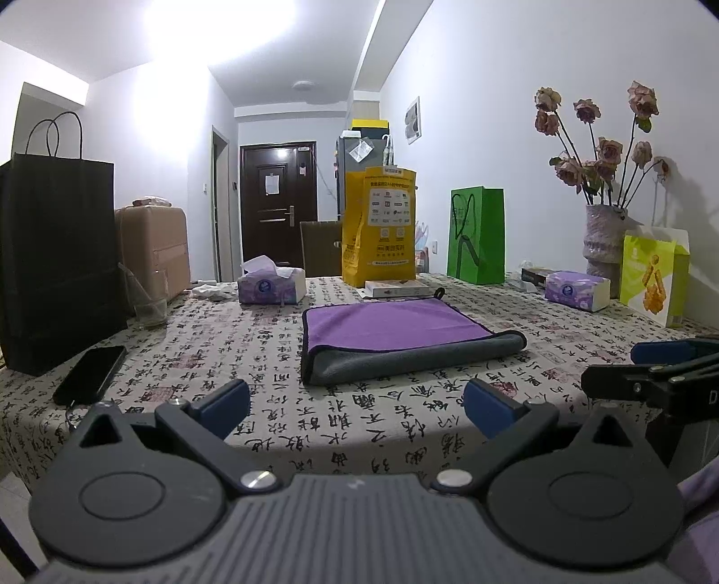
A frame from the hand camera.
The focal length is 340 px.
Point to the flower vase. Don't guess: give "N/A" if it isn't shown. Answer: (605, 247)
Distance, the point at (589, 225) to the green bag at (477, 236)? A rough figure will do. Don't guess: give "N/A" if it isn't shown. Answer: 33 centimetres
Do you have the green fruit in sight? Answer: no
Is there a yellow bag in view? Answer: yes
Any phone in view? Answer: yes
